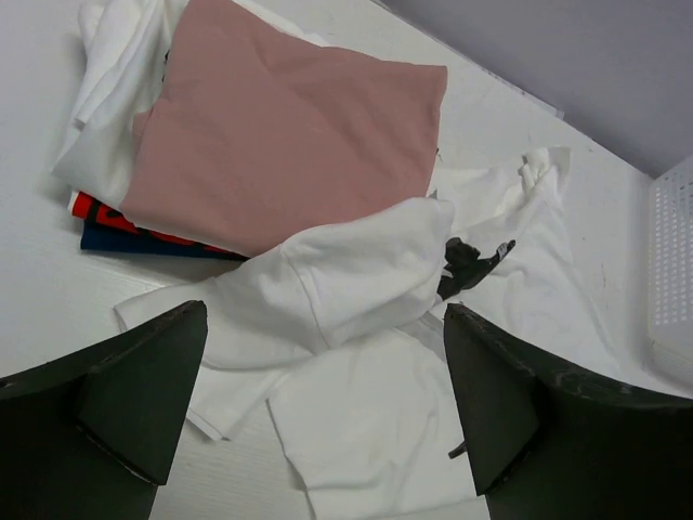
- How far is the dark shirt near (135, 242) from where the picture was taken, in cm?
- 35.1 cm.
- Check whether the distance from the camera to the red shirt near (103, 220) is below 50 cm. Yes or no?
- Yes.
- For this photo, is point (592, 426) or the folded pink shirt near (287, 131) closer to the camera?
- Point (592, 426).
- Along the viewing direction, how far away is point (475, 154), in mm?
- 562 mm.
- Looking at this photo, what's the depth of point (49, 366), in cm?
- 8.9 cm.
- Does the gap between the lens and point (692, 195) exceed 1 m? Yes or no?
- No.
